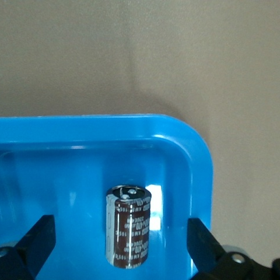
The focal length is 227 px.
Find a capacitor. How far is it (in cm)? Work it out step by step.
Location: (129, 226)
Edges: (127, 268), (129, 185)
Apparent span = sqrt((129 - 127)^2 + (268 - 185)^2) = 83 px
True span: about 5.2 cm
Depth = focal length * true span / apparent span = 227 * 5.2 / 83 = 14.2 cm
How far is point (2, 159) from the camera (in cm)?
15.4
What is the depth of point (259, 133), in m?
0.164
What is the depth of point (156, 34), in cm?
14.8
